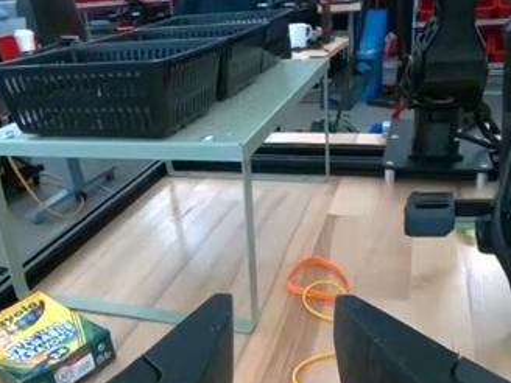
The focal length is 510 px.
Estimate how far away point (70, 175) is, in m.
2.83
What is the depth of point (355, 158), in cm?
66.8
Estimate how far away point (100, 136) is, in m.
0.36
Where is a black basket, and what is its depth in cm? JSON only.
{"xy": [128, 89], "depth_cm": 33.3}
